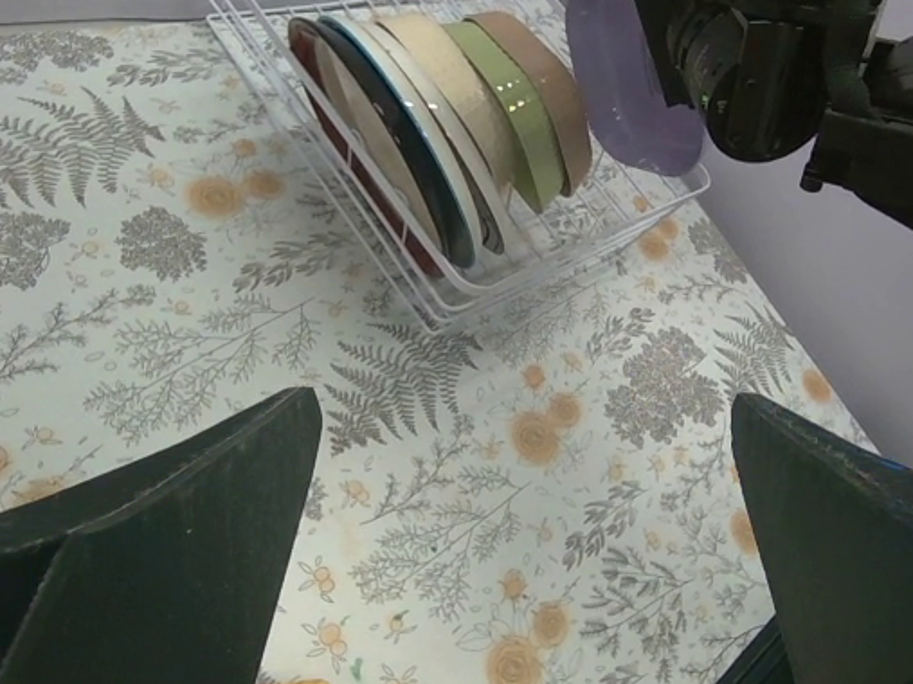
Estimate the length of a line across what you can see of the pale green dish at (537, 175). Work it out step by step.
True size ≈ 13.5 cm
Opposite edges: (477, 26), (552, 198)
Apparent size = √((552 − 477)² + (198 − 26)²) = 188 px
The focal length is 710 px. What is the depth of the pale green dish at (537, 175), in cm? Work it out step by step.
Depth = focal length × true size / apparent size = 710 × 13.5 / 188 = 51.0 cm
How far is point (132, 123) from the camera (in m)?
0.543
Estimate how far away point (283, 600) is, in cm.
43.7
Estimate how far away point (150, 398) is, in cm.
45.6
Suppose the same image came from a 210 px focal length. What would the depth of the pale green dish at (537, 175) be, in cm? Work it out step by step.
Depth = focal length × true size / apparent size = 210 × 13.5 / 188 = 15.1 cm
